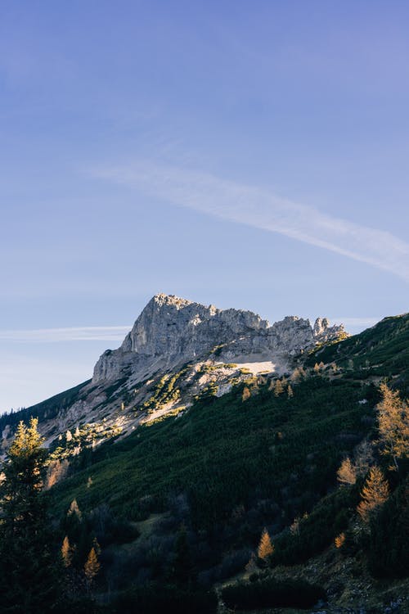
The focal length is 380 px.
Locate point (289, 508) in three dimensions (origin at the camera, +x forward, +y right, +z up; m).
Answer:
(41.88, 9.39, -22.35)

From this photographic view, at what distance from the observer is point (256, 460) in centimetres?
5728

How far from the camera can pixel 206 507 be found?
158 ft

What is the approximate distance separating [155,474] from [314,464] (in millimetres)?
32805

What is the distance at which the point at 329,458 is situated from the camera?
47969 millimetres

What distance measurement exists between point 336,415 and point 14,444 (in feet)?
181

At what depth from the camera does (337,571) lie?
22.3 meters

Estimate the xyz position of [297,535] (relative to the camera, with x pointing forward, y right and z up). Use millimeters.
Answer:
(31109, 7646, -18830)

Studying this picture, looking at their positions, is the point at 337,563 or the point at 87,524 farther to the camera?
the point at 87,524

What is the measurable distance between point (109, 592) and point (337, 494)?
22698mm

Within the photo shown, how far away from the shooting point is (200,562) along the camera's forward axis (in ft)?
126

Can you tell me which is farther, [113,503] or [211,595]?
[113,503]

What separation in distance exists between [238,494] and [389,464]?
21889 millimetres

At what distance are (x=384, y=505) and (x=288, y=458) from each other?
3221 centimetres

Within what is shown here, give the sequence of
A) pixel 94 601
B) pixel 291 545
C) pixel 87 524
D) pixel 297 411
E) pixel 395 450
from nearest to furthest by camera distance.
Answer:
1. pixel 94 601
2. pixel 291 545
3. pixel 395 450
4. pixel 87 524
5. pixel 297 411

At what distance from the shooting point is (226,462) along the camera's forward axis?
61312mm

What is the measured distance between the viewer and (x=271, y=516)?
43.1 m

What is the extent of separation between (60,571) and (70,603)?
5.69 feet

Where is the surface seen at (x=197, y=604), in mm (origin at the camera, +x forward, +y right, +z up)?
(20484, -377, -16125)

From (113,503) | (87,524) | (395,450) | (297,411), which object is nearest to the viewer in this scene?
(395,450)

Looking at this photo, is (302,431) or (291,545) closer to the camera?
(291,545)

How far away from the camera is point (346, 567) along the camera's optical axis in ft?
72.3

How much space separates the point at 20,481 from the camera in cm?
2298
